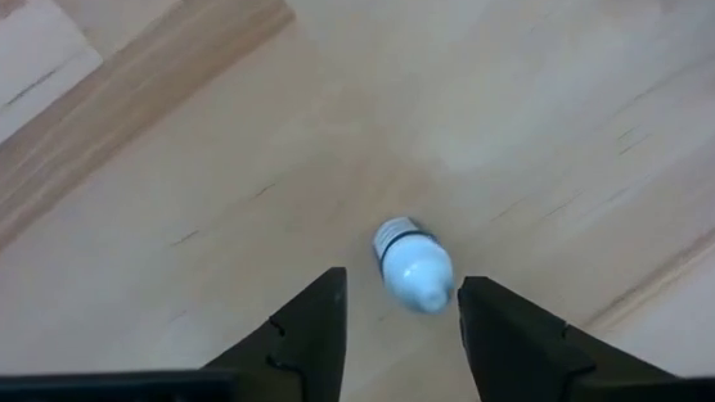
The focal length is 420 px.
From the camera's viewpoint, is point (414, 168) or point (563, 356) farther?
point (414, 168)

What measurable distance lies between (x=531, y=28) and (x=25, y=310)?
0.183 m

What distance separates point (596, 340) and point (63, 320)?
5.97 inches

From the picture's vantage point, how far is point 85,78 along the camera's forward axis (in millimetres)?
123

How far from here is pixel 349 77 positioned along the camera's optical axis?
127mm

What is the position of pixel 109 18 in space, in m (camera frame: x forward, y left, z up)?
(0.121, 0.070, 0.052)

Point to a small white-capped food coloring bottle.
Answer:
(413, 263)

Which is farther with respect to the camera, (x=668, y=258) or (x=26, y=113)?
(x=668, y=258)

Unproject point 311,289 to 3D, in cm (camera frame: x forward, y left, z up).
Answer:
(9.0, 1.0, -1.9)

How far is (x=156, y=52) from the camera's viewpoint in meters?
0.123

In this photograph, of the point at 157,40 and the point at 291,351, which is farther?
the point at 157,40

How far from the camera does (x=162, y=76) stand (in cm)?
12.4

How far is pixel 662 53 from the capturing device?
13.2cm

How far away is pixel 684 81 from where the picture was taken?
13.4cm

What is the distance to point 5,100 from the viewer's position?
12.3 cm

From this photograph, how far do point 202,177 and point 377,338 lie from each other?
0.078 m

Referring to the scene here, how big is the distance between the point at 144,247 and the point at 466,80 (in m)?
0.114

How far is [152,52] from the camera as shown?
4.83 inches
